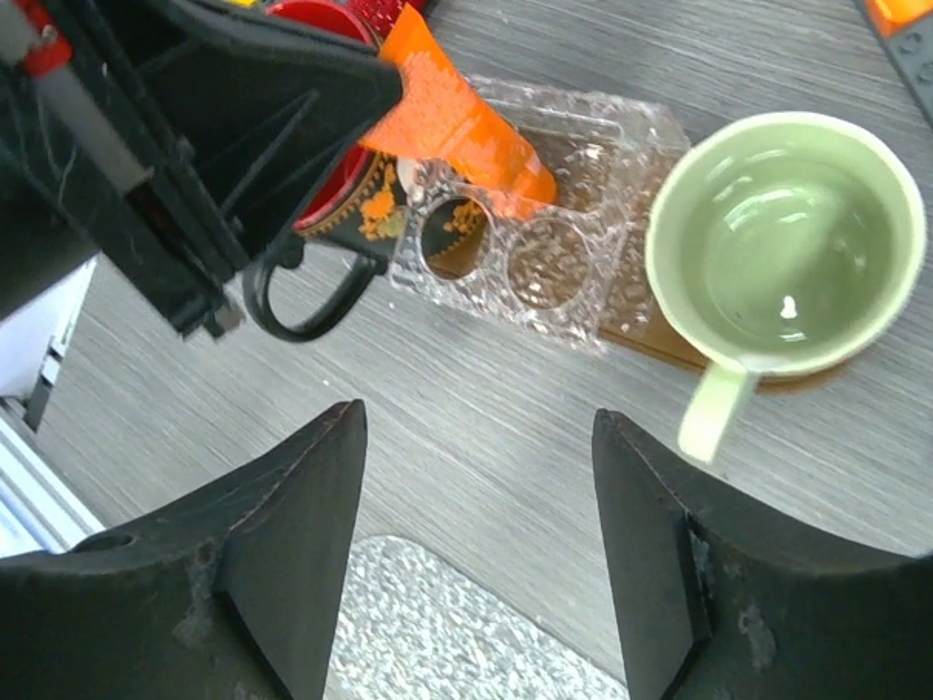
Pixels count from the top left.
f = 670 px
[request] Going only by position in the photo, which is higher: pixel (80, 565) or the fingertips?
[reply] the fingertips
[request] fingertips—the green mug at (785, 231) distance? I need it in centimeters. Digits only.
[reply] 21.6
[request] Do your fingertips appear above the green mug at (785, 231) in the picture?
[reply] no
